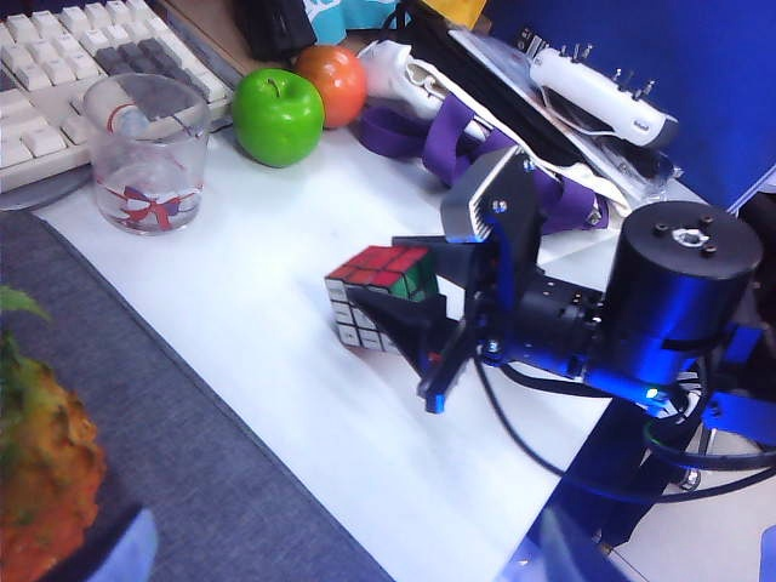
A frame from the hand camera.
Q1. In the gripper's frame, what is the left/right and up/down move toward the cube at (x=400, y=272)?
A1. 0.8 cm to the right, 8.6 cm down.

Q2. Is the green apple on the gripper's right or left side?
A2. Left.

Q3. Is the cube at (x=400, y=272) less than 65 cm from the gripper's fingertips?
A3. Yes.

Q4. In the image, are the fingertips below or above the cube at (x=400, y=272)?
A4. Below.

